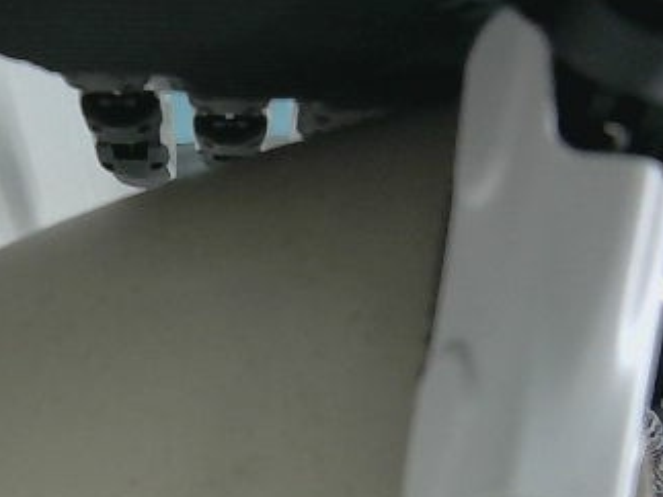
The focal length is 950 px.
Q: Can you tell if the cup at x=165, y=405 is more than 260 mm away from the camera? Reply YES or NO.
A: NO
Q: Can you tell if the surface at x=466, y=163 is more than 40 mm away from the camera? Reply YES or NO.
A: YES
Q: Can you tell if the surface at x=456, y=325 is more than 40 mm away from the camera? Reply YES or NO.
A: YES
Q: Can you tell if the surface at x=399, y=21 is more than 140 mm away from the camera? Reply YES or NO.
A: NO
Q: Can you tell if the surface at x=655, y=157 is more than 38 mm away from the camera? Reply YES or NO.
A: YES
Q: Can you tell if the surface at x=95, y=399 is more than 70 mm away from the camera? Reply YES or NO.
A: YES
